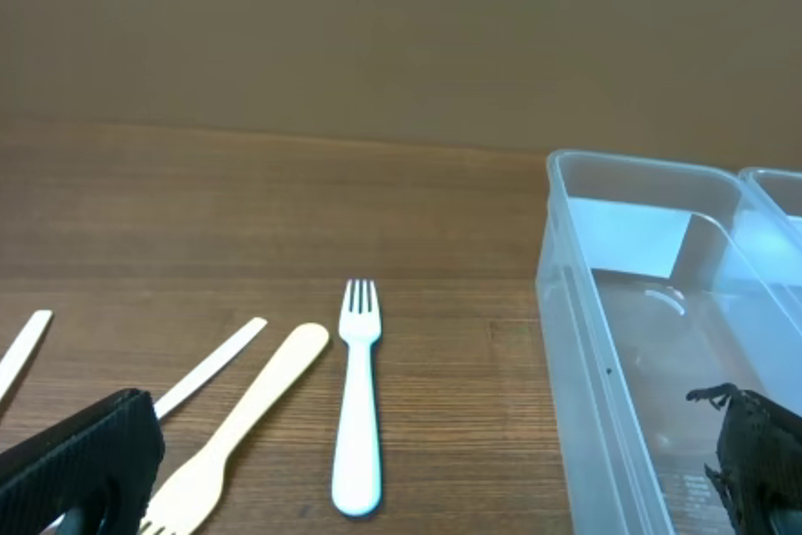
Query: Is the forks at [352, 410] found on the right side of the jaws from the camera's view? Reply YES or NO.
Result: NO.
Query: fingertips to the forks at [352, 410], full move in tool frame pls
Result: Left: 4.6 cm, down: 15.7 cm, forward: 15.8 cm.
